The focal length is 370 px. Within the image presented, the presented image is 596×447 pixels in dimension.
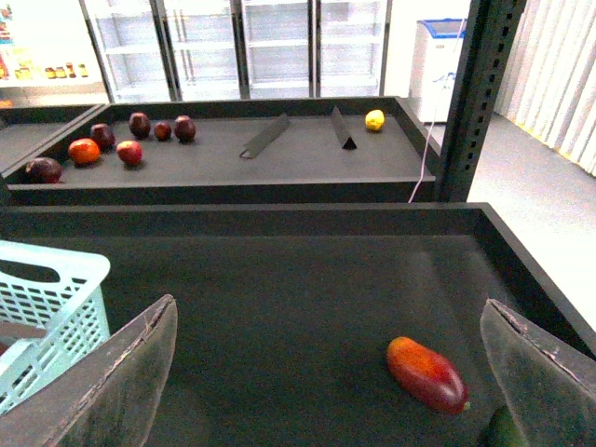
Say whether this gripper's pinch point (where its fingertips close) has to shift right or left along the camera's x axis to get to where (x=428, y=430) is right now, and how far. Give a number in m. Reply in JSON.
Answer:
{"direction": "right", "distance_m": 0.152}

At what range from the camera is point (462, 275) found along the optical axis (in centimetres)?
69.9

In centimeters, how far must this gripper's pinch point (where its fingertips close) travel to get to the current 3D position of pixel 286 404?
44.7

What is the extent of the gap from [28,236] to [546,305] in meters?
1.058

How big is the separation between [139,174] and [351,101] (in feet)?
2.834

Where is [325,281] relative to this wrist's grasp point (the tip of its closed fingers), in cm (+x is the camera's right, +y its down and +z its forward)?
(4.3, 7.8, 59.5)

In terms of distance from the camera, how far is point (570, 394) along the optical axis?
2.80 inches

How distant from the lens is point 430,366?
1.551 feet

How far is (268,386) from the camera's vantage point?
517 mm

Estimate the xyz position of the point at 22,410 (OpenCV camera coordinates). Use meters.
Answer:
(-0.045, 0.030, 0.060)

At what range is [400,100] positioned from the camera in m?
1.485

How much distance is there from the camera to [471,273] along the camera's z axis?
703mm

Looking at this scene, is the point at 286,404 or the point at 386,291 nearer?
the point at 286,404

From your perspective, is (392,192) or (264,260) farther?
(392,192)

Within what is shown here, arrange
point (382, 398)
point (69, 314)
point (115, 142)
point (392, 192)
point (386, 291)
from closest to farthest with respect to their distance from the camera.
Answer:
point (69, 314) → point (382, 398) → point (386, 291) → point (392, 192) → point (115, 142)

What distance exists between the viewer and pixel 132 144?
1137mm

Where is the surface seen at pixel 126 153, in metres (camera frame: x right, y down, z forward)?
(-0.526, -0.229, 1.127)

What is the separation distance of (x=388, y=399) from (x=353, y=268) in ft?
0.916

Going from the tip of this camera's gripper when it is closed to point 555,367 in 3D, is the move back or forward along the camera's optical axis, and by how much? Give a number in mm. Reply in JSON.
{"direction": "back", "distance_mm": 26}

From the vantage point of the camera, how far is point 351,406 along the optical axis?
484 mm

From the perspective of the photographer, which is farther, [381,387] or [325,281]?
[325,281]

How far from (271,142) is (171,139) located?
0.372 metres

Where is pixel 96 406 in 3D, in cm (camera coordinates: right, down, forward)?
(-3.6, 3.2, 6.5)

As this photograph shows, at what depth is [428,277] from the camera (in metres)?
0.699

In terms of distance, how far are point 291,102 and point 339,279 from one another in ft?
3.277

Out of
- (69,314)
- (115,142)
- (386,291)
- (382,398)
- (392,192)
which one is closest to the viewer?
(69,314)

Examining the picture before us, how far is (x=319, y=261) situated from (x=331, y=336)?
19.4cm
